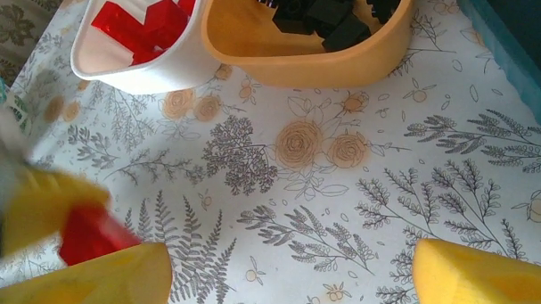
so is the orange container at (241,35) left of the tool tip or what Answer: Yes
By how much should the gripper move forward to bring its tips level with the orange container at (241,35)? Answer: Approx. 25.0cm
